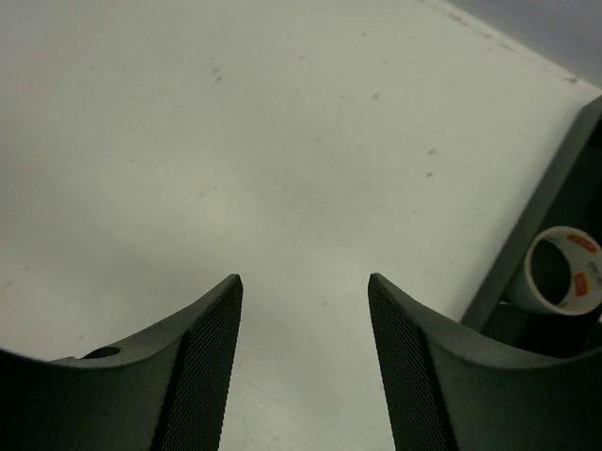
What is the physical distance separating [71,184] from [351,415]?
372mm

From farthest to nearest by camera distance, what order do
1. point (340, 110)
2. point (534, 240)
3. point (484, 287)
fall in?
point (340, 110) > point (484, 287) > point (534, 240)

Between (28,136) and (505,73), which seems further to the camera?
(505,73)

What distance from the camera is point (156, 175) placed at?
392 millimetres

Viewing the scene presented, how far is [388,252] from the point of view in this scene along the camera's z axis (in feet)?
1.273

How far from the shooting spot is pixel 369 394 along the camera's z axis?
36.3 centimetres

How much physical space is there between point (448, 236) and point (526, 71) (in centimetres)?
22.6

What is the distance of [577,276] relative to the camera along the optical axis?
1.243 ft

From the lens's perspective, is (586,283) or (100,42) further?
(100,42)

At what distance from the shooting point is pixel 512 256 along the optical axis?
14.18 inches

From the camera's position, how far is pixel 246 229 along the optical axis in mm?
386

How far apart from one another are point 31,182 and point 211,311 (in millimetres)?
392

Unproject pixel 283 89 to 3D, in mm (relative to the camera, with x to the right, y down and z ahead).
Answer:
(-28, -159, 415)

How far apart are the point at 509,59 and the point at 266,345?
42.8cm

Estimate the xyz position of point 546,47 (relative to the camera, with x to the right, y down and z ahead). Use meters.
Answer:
(0.289, -0.223, 0.443)

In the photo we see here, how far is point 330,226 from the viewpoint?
390 mm

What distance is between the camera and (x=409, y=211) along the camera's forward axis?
1.301 ft
